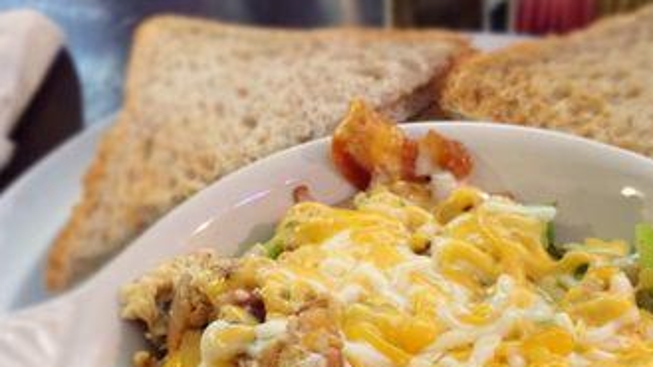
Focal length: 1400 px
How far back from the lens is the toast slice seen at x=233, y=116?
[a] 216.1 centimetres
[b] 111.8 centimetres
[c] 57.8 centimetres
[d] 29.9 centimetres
d
